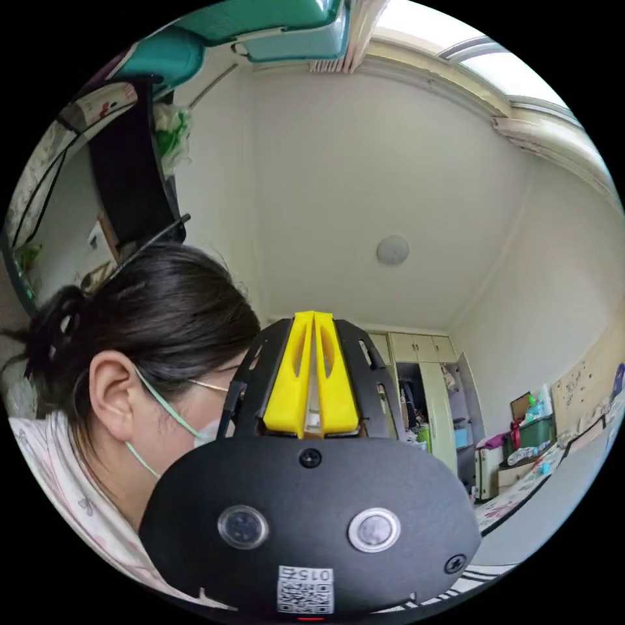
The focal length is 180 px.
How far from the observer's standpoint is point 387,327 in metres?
4.38

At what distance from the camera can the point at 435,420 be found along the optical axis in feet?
9.24

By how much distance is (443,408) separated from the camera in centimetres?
295.1
